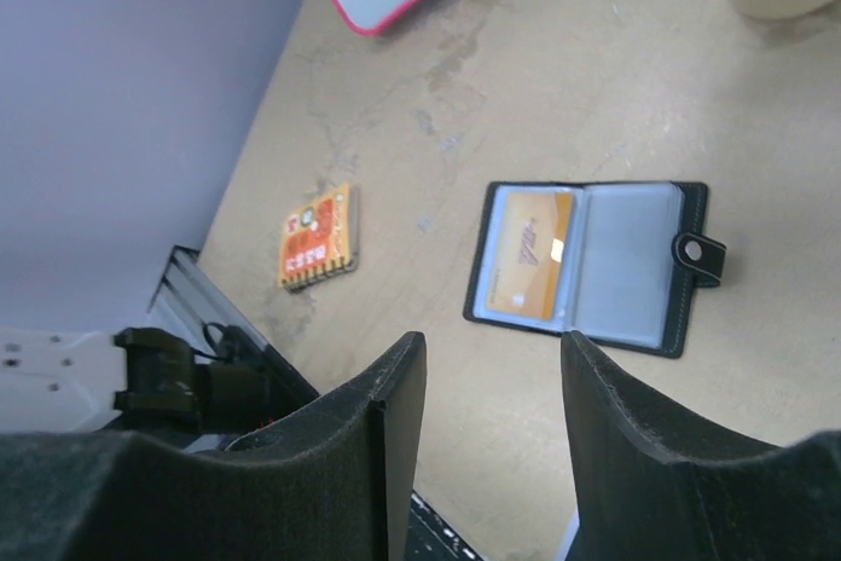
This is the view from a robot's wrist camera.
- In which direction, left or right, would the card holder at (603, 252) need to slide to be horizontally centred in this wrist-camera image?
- Left.
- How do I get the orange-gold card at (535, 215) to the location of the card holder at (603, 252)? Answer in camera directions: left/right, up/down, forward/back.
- Right 4.0 centimeters, down 2.7 centimeters and back 3.3 centimeters.
